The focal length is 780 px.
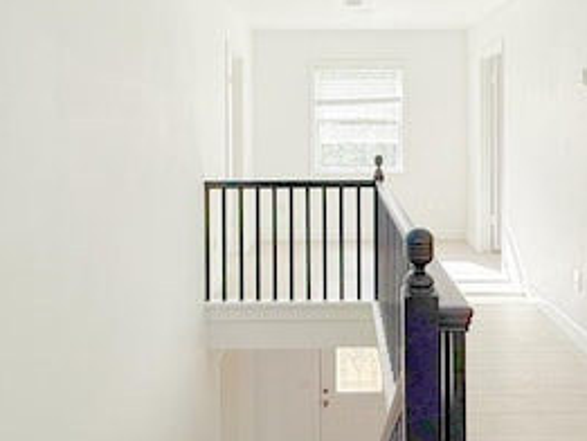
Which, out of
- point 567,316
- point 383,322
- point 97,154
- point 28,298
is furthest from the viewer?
point 567,316

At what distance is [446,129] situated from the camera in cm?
919

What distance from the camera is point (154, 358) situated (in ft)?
14.4

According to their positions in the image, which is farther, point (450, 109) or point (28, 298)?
point (450, 109)

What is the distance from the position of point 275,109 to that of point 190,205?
4183 mm

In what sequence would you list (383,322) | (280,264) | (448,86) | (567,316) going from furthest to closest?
(448,86), (280,264), (567,316), (383,322)

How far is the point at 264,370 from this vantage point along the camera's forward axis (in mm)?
8238

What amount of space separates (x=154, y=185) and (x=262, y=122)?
505 cm

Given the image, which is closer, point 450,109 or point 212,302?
point 212,302

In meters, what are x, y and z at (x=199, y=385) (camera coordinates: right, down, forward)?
(-0.62, 1.09, 5.45)

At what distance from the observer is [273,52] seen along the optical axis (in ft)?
29.8

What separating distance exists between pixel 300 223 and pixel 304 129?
3.85 feet

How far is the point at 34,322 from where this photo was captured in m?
2.82

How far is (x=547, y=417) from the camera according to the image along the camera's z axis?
152 inches

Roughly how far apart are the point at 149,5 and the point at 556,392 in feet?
9.97

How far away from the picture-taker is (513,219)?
6973mm

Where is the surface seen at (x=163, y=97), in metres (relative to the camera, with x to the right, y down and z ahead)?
(-0.75, -0.72, 4.52)

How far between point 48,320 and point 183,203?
2167 mm

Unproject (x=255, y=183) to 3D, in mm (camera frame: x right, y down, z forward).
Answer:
(-262, -279, 5576)

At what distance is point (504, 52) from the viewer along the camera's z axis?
7119 millimetres

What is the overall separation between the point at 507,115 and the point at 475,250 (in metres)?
1.97

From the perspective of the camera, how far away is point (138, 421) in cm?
414

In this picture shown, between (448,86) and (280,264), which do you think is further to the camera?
(448,86)
